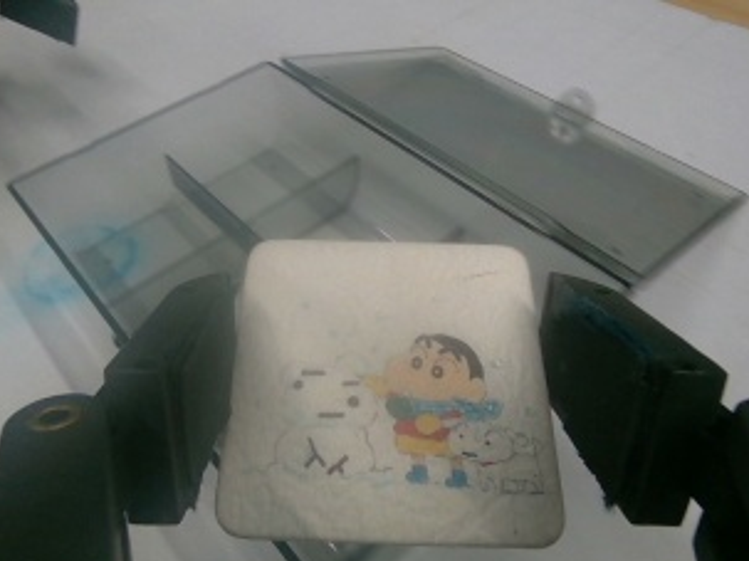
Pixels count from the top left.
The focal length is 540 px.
Test: the square cartoon card width greater than 40 mm?
(A) No (B) Yes
(B)
